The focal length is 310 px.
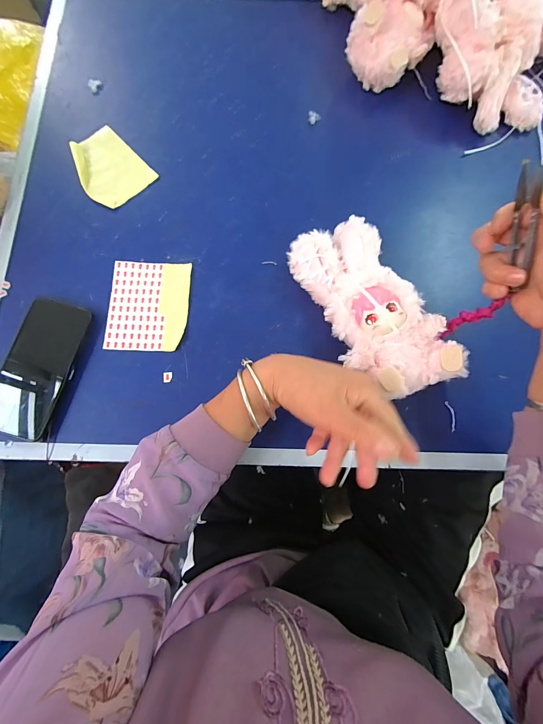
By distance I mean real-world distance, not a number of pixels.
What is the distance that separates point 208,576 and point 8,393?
1.151 ft

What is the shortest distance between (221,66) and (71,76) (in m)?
0.23

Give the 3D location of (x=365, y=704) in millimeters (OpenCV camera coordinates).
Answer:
(66, 242, 202)

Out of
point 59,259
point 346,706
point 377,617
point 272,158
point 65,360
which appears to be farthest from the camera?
point 272,158

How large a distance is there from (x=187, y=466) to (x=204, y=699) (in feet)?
0.51

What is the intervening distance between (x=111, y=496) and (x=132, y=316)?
0.22m

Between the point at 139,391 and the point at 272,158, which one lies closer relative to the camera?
the point at 139,391

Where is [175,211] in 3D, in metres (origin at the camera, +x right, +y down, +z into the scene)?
(-0.135, -0.207, 0.436)

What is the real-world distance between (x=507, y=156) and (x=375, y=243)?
0.28 meters

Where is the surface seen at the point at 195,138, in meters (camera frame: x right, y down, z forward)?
(-0.112, -0.321, 0.464)

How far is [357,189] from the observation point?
45.7 cm

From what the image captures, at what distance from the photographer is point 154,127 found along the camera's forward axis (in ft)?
1.54

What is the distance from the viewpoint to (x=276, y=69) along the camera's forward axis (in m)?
0.52

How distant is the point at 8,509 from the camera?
368mm

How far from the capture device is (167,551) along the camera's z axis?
0.28 meters

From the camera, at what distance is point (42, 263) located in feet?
1.31

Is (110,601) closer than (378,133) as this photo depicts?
Yes

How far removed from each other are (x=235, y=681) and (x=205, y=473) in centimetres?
14.7

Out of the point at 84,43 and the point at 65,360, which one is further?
the point at 84,43

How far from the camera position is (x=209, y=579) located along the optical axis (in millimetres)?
409

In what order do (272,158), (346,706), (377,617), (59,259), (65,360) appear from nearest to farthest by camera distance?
(346,706) < (377,617) < (65,360) < (59,259) < (272,158)

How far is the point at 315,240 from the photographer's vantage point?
0.39m

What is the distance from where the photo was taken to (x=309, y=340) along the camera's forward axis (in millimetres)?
388
